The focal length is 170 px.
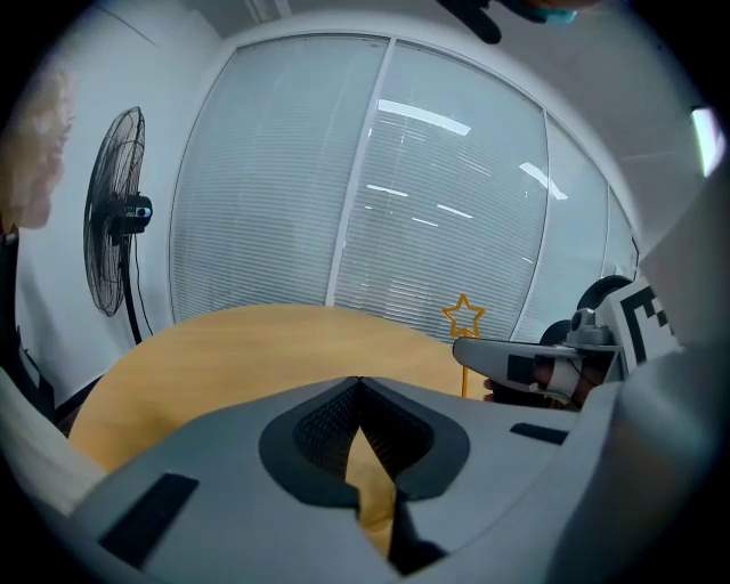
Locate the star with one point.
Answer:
[462, 314]

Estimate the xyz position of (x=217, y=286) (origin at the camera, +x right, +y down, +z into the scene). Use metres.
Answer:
(-0.822, -0.033, 0.786)

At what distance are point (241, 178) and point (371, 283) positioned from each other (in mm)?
847

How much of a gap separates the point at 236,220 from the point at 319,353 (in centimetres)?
78.3

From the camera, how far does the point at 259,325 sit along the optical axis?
0.485 metres

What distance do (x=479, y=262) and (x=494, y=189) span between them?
0.400 metres

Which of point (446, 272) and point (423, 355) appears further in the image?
point (446, 272)

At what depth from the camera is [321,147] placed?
638 mm

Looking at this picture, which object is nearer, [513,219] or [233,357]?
[233,357]

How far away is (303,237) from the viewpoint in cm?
73.9

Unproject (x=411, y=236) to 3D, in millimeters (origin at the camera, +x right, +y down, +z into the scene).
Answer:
(209, -256, 747)

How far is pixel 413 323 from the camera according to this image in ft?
2.770

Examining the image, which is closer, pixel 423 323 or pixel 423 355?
pixel 423 355

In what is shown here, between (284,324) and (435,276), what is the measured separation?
680mm

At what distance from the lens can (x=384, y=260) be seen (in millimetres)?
771

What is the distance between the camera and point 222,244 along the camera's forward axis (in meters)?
0.734

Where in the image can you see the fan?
(114, 229)

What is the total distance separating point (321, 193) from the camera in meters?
0.693

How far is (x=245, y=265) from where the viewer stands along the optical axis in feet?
2.496
